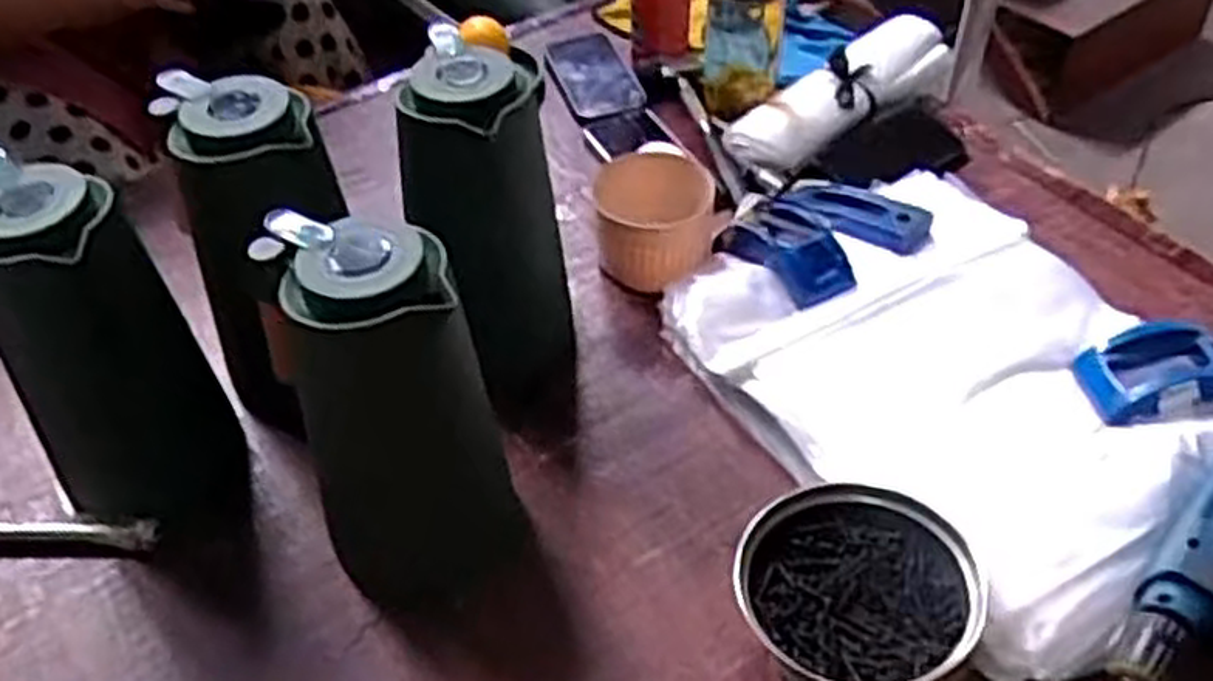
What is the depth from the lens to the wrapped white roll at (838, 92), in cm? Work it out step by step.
Edges: (724, 148), (945, 42)
Physical size parallel to the image plane ≈ 25.8 cm
Size in pixels = √((945 − 724)² + (148 − 42)²) = 245 px
Focal length ≈ 1100 px
Depth = focal length × physical size / size in pixels = 1100 × 25.8 / 245 = 115.8 cm
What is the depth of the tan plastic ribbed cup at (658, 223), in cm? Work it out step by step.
Edges: (657, 152), (657, 294)
Physical size parallel to the image plane ≈ 12.7 cm
Size in pixels = 294 − 152 = 142 px
Depth = focal length × physical size / size in pixels = 1100 × 12.7 / 142 = 98.4 cm
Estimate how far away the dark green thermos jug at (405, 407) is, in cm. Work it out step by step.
Edges: (295, 211), (413, 605)
Physical size parallel to the image plane ≈ 26.8 cm
Size in pixels = √((413 − 295)² + (605 − 211)²) = 411 px
Depth = focal length × physical size / size in pixels = 1100 × 26.8 / 411 = 71.7 cm
